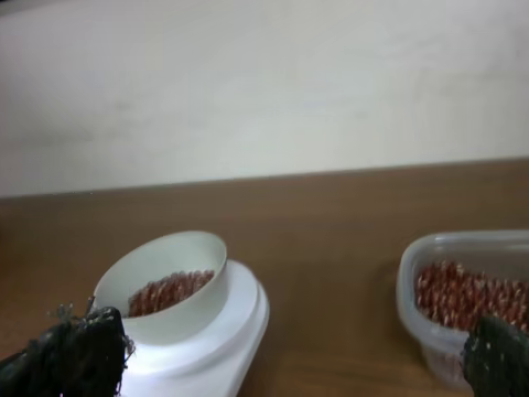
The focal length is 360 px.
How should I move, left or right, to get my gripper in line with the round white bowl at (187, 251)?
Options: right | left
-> left
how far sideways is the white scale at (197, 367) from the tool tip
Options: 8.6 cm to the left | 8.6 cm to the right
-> 8.6 cm to the left
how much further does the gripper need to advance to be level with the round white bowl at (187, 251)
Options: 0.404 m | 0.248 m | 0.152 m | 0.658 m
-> 0.248 m
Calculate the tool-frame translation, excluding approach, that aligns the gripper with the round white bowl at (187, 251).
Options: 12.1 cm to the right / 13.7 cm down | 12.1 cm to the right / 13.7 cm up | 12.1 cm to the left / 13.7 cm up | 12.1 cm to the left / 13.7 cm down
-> 12.1 cm to the left / 13.7 cm down
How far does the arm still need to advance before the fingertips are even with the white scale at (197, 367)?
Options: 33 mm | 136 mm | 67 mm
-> 136 mm
